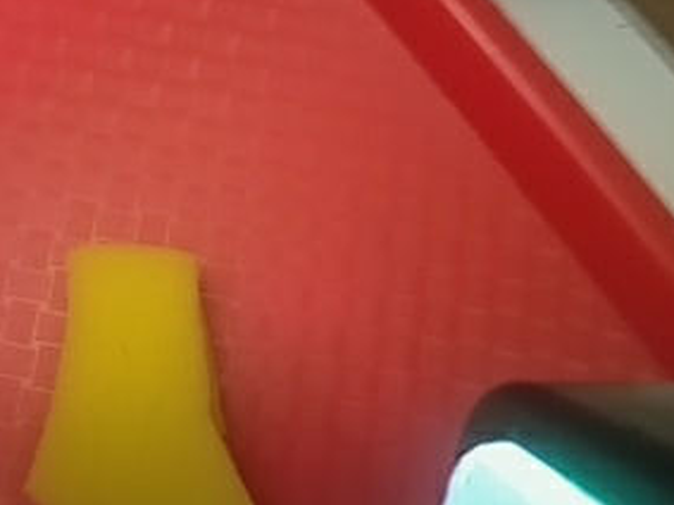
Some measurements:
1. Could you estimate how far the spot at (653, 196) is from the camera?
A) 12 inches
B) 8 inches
B)
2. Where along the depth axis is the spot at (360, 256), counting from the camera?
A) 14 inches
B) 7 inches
B)
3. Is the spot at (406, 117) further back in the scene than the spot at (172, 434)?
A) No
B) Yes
B)
